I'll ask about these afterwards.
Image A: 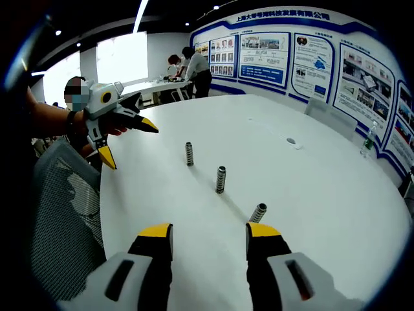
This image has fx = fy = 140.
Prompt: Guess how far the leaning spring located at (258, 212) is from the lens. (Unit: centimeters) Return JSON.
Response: {"result_cm": 16.8}

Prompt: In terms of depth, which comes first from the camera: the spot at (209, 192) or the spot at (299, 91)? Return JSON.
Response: {"result": "spot at (209, 192)"}

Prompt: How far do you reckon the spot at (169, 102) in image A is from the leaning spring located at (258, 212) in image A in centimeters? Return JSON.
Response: {"result_cm": 263.9}

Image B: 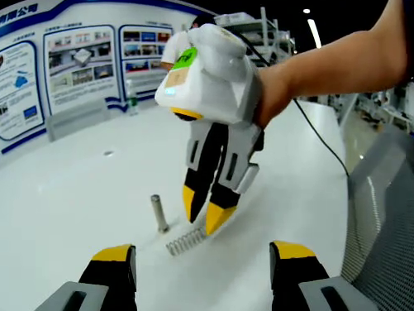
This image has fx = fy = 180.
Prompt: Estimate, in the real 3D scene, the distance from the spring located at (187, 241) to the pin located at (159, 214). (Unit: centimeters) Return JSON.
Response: {"result_cm": 5.0}

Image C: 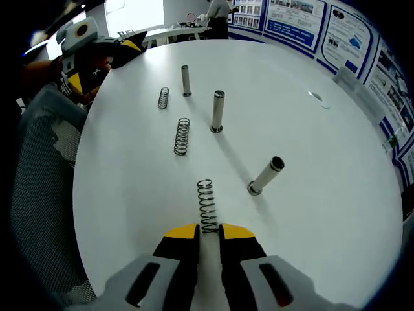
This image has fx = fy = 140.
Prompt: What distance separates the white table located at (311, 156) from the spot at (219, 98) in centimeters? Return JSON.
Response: {"result_cm": 15.9}

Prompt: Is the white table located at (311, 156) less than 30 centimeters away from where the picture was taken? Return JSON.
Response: {"result": true}

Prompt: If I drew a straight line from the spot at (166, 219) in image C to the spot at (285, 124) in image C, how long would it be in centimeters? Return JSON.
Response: {"result_cm": 21.9}

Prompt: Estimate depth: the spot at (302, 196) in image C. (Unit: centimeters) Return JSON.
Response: {"result_cm": 13.5}

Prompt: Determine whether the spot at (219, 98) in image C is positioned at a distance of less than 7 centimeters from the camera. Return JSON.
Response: {"result": false}

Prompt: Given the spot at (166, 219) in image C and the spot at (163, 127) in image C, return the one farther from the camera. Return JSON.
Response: {"result": "spot at (163, 127) in image C"}

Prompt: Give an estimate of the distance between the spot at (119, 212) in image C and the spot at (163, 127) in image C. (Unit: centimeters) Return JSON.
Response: {"result_cm": 12.6}

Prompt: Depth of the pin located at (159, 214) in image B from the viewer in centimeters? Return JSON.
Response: {"result_cm": 20.1}

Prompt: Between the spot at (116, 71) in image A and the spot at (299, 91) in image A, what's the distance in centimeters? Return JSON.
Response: {"result_cm": 459.7}

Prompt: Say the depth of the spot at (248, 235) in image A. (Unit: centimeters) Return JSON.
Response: {"result_cm": 8.6}

